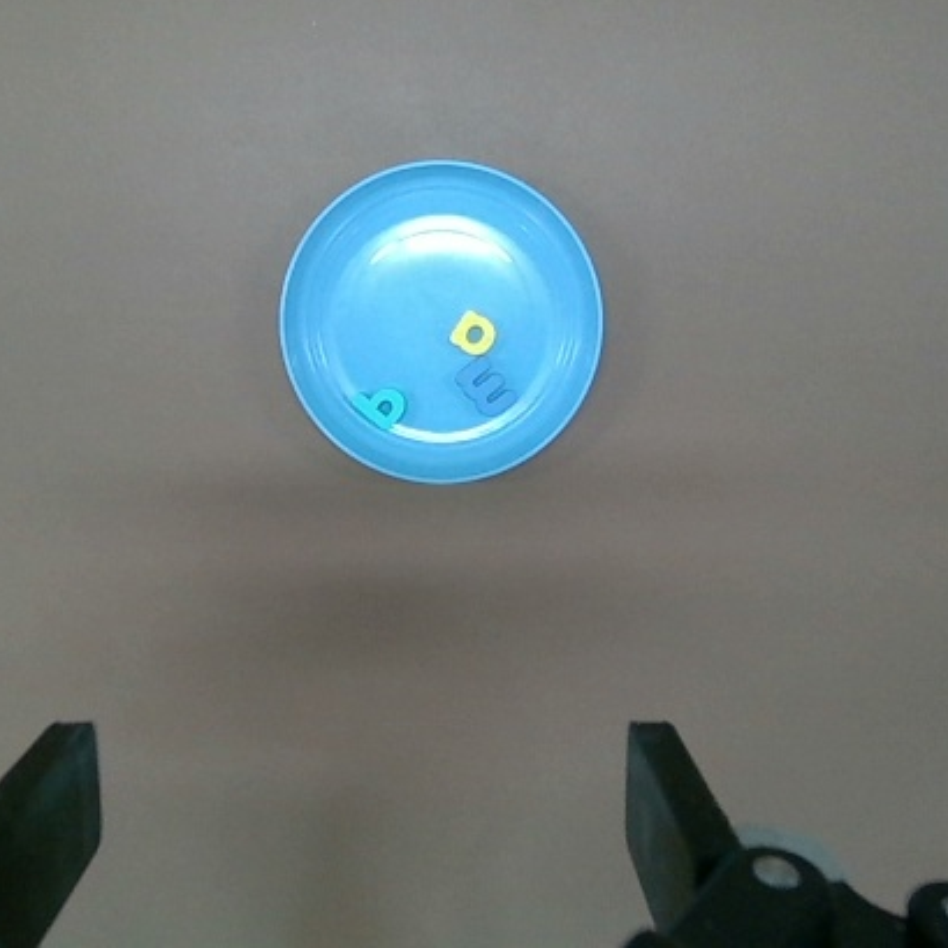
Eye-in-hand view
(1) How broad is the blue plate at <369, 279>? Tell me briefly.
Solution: Maybe 199 mm.
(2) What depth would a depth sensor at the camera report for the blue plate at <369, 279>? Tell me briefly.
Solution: Close to 564 mm.
